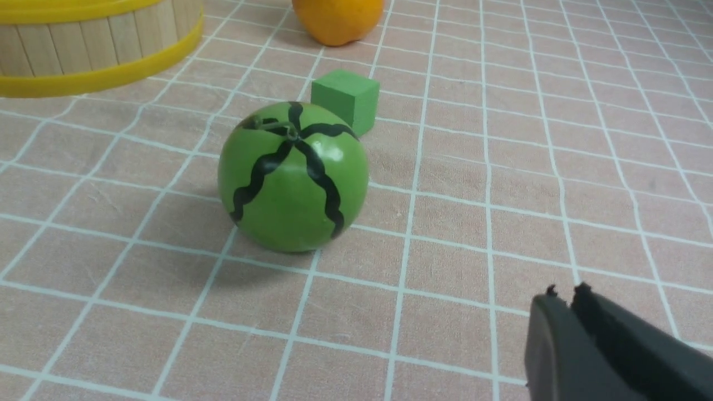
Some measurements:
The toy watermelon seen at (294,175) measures 7.2 cm across.
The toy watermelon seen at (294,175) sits 22.5 cm from the camera.
